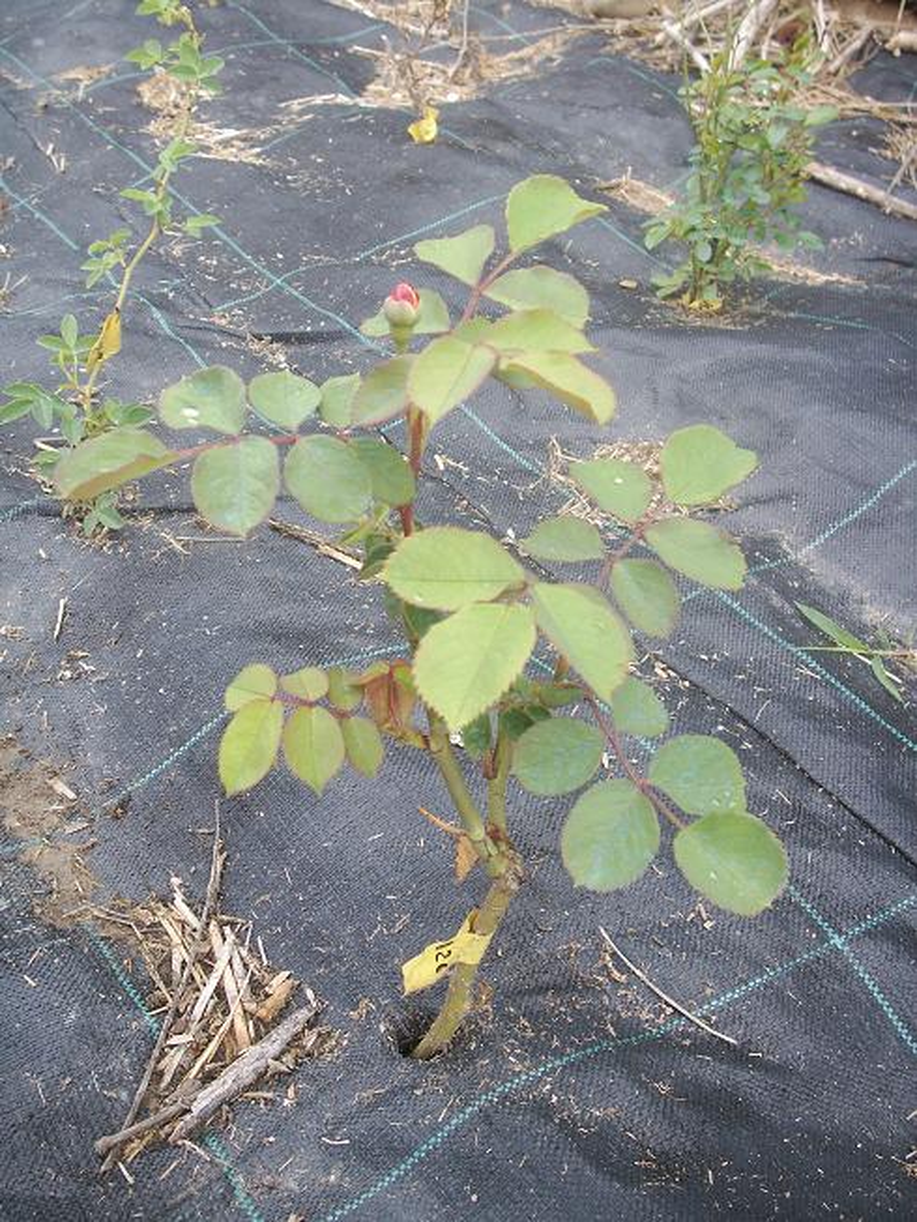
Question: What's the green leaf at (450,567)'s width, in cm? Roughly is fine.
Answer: That'd be about 3 cm.

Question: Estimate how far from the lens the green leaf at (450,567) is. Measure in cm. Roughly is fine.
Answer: About 60 cm from the camera.

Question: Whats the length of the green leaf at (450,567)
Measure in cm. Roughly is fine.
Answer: I'd say 5 cm.

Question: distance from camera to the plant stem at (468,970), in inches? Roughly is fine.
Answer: I'd say 31 in.

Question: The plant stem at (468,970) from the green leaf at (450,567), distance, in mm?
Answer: My estimate is 272 mm.

